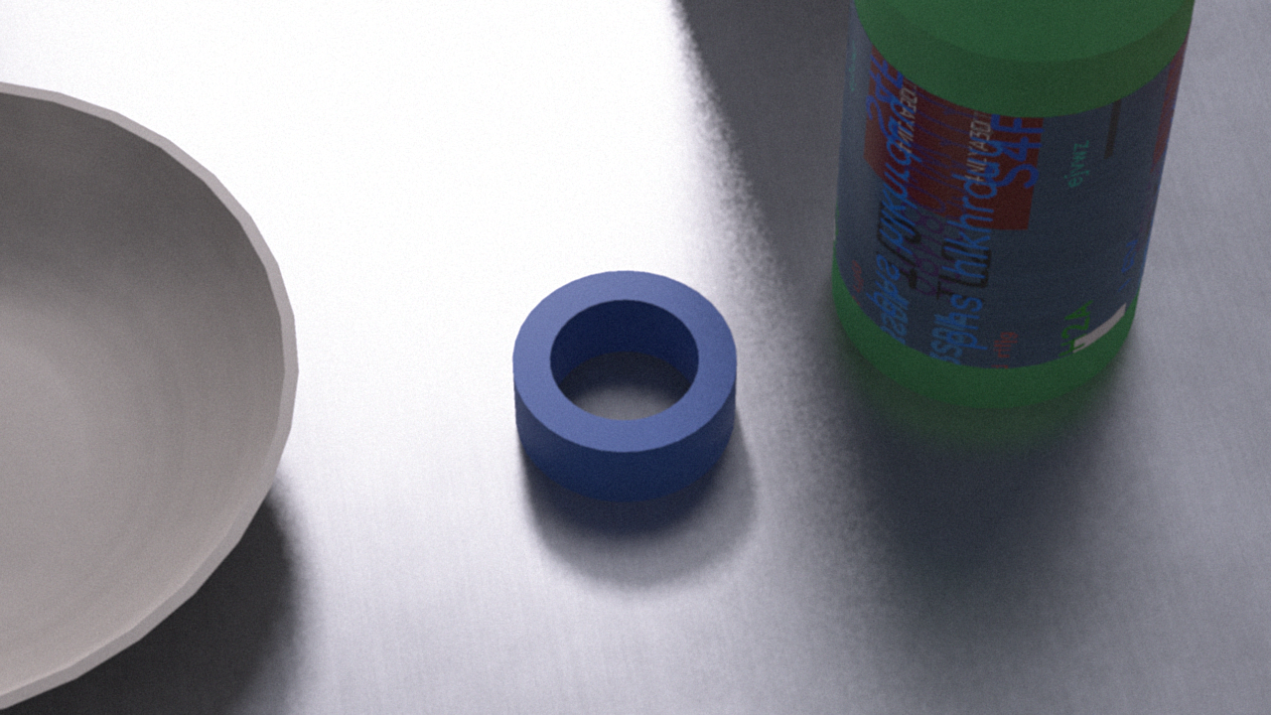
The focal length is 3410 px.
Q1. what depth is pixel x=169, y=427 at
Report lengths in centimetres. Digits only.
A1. 73.3

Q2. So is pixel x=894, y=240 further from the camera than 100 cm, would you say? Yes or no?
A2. No.

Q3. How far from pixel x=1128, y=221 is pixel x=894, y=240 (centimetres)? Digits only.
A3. 4.9

